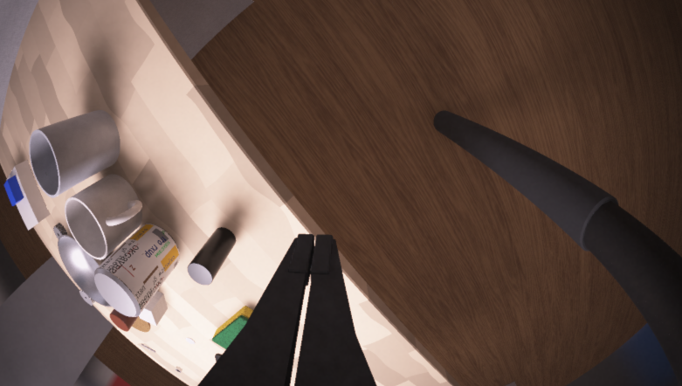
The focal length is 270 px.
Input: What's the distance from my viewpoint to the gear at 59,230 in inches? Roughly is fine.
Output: 12
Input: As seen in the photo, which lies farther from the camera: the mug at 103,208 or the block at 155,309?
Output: block
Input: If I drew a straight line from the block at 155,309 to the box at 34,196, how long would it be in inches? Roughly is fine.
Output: 14
